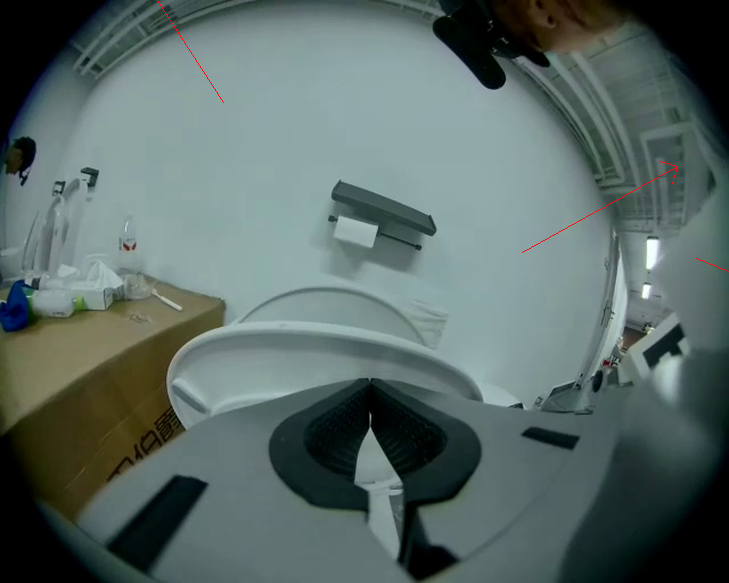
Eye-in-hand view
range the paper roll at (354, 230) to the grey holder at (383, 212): 0.08 meters.
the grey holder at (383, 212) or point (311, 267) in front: The grey holder at (383, 212).
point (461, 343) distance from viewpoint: 0.61 meters.
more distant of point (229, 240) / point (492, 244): Point (492, 244).
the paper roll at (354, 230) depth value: 0.41 meters.
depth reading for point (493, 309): 0.61 meters.
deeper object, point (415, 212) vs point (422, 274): Point (422, 274).
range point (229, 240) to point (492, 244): 0.89 meters.
